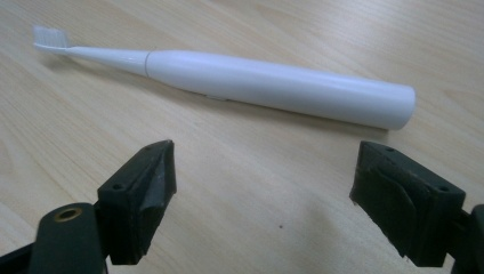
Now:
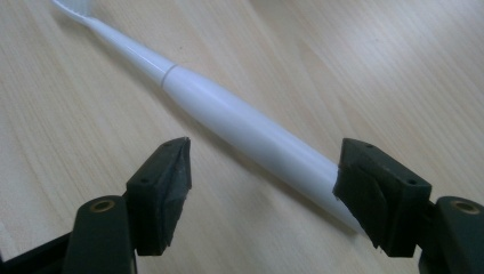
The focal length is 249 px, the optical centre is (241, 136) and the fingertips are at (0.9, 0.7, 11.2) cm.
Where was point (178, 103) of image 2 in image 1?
[166, 83]
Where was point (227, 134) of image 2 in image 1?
[223, 88]
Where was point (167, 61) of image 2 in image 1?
[141, 51]
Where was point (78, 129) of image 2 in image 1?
[87, 138]
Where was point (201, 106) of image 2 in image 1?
[188, 74]
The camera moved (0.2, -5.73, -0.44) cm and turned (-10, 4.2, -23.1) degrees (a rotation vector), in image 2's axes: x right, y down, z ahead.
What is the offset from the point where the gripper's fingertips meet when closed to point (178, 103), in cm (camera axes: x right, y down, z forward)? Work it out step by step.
Match in image 1: (166, 83)
Lens distortion: small
Corrected for the turn = (166, 83) rotated by (10, -4.2, 23.1) degrees = (179, 3)
Shift in y = 3 - 103 = -100 px
Pixels from centre = 3 - 136 = -133 px
Depth = (focal length * move down - pixels from centre * move ahead) / shift = (249 * (-5.73) - (-133) * (-0.44)) / (-100) = (-1426.77 - 58.52) / (-100) = -1485.29 / (-100) = 14.9 cm
Right of the camera = (x - centre x) * depth / focal length = (178 - 241) * 14.9 / 249 = -3.8 cm
Down from the camera = (y - centre y) * depth / focal length = (103 - 136) * 14.9 / 249 = -2.0 cm
Offset = (right, down, depth) - fingertips = (-3.8, -2.0, 14.9) - (0.9, 0.7, 11.2) = (-4.7, -2.7, 3.7) cm
Is that point where the fingertips would close? no
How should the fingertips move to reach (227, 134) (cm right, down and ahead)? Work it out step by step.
Match in image 1: (223, 88)
Lens distortion: small
Corrected for the turn = (223, 88) rotated by (10, -4.2, 23.1) degrees = (234, 34)
Shift in y = 34 - 134 = -100 px
Pixels from centre = 34 - 136 = -102 px
Depth = (focal length * move down - pixels from centre * move ahead) / shift = (249 * (-5.73) - (-102) * (-0.44)) / (-100) = (-1426.77 - 44.88) / (-100) = -1471.65 / (-100) = 14.7 cm
Right of the camera = (x - centre x) * depth / focal length = (227 - 241) * 14.7 / 249 = -0.8 cm
Down from the camera = (y - centre y) * depth / focal length = (134 - 136) * 14.7 / 249 = -0.1 cm
Offset = (right, down, depth) - fingertips = (-0.8, -0.1, 14.7) - (0.9, 0.7, 11.2) = (-1.7, -0.8, 3.5) cm
Is that point where the fingertips would close? no
